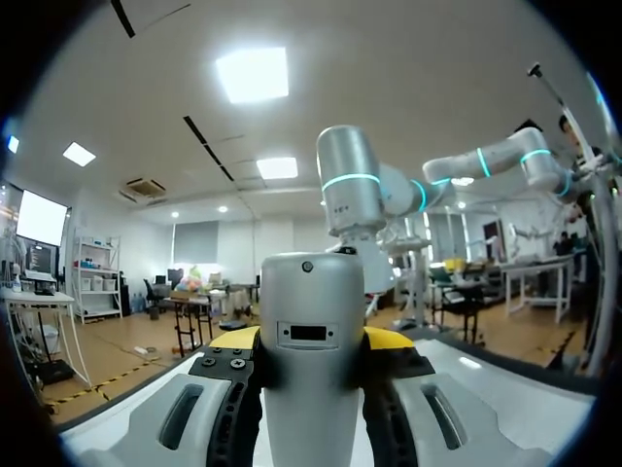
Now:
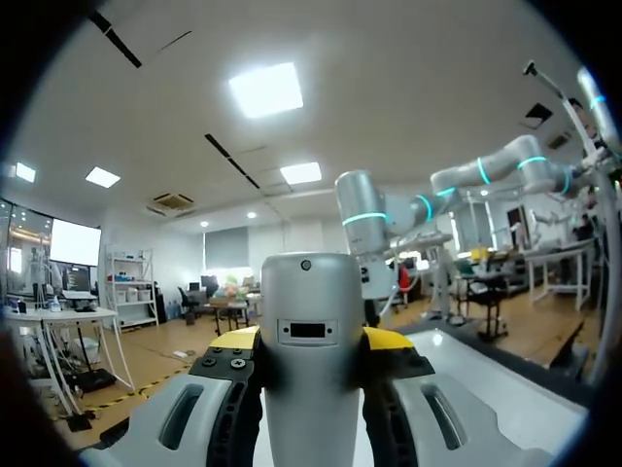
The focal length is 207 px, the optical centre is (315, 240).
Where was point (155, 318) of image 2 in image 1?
[118, 310]
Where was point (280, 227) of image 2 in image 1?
[251, 223]
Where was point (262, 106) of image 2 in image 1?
[246, 91]
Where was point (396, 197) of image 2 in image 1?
[393, 170]
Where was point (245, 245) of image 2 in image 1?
[214, 240]
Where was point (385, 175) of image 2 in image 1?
hidden
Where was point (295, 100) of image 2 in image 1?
[282, 89]
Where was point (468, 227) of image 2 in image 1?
[444, 236]
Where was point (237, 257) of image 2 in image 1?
[206, 252]
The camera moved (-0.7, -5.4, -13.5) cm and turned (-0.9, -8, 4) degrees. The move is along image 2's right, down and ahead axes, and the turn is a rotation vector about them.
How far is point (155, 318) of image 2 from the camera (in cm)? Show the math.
Same point in image 1: (118, 310)
Lens distortion: too large to triangulate
Depth by eye ≈ 326.4 cm
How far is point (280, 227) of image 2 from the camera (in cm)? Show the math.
Same point in image 1: (251, 223)
Lens distortion: small
With the camera's turn undone = (251, 223) rotated by (0.9, 8, -4) degrees = (280, 224)
Parallax in y = 224 - 227 = -3 px, too small to triangulate
Depth by eye ≈ 514.8 cm
